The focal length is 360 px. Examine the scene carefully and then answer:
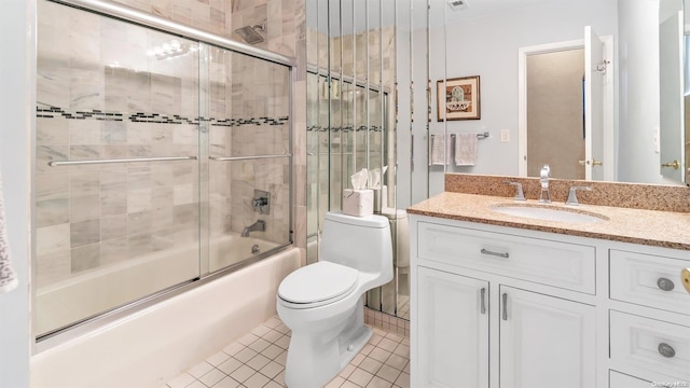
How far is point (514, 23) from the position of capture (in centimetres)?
159

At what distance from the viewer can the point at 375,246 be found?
185cm

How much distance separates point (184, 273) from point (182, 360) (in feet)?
1.78

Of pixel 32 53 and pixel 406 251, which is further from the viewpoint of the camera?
pixel 406 251

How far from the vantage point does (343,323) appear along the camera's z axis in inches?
71.6

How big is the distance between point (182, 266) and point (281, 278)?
63 centimetres

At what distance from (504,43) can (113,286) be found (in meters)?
2.46

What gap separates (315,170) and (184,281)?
102 centimetres

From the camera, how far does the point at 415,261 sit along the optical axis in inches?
56.7

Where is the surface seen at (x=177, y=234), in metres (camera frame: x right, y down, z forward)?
(-1.16, 0.28, 2.47)

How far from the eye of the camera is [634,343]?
104cm

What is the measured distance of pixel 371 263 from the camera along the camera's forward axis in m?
1.86

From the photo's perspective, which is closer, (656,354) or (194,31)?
(656,354)

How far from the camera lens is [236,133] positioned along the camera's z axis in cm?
261

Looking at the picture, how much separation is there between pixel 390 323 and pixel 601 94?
1.55 m

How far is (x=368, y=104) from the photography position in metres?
2.12

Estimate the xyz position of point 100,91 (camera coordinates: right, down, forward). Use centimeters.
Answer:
(-142, -60, 207)

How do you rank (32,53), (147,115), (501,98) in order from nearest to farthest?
(32,53)
(501,98)
(147,115)

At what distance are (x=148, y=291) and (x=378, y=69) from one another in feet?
6.00

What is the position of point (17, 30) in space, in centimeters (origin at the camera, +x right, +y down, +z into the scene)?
(-67, -33, 72)

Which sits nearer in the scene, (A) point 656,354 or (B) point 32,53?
(A) point 656,354

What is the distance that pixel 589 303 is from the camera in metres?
1.10

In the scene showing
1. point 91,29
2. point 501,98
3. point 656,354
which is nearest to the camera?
point 656,354
